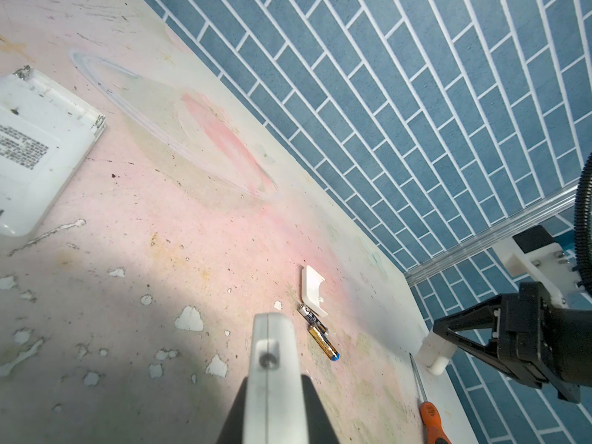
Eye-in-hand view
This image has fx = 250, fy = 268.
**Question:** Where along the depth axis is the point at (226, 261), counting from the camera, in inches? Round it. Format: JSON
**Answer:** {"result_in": 9}

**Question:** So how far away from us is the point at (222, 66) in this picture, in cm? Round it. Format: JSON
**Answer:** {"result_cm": 52}

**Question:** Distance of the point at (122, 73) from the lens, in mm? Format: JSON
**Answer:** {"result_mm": 266}

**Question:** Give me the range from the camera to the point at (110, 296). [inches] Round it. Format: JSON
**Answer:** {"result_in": 5}

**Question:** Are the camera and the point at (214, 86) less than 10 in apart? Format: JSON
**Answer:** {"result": false}

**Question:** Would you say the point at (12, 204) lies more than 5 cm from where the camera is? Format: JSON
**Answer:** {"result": true}

